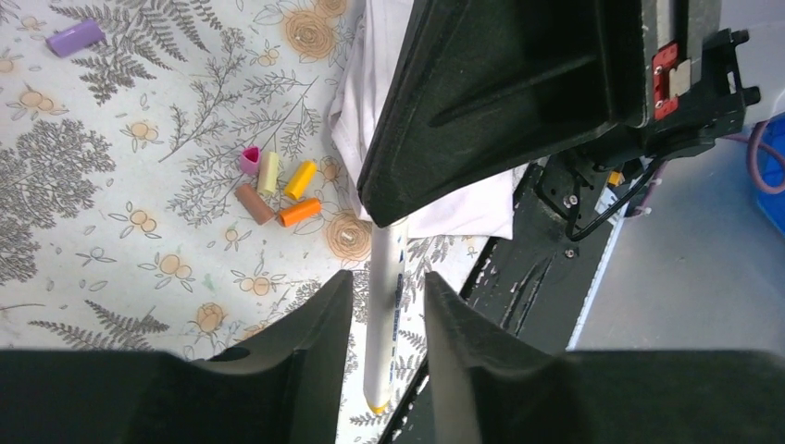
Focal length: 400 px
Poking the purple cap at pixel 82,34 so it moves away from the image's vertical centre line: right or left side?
right
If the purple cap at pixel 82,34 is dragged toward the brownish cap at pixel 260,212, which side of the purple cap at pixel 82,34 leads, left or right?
right
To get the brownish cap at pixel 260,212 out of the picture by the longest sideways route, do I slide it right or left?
right
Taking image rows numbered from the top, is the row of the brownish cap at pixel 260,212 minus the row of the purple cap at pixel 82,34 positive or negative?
positive
